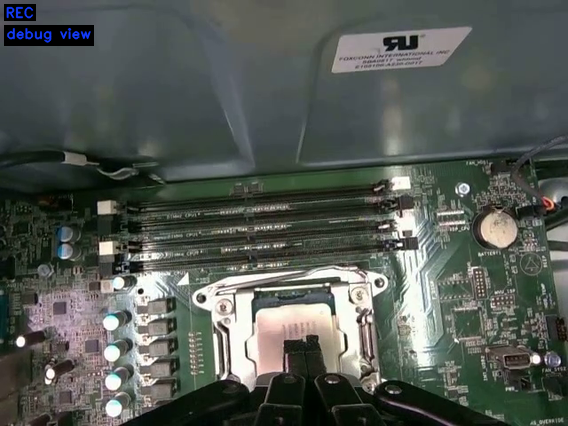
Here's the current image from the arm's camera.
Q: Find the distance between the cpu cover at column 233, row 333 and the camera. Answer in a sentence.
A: It's 17.8 centimeters away.
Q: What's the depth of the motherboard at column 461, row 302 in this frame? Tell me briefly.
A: Approximately 18.7 centimeters.
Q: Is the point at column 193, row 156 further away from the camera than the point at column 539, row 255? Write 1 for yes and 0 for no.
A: 0
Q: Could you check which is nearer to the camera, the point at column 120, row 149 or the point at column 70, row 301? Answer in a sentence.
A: The point at column 120, row 149 is nearer.
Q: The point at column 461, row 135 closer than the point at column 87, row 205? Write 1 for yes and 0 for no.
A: 1
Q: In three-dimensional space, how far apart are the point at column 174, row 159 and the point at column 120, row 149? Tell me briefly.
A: Around 2.6 centimeters, point to point.
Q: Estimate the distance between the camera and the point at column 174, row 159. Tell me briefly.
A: Depth: 16.7 centimeters.
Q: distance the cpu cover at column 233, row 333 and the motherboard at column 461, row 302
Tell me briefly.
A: Just about 12.2 centimeters.
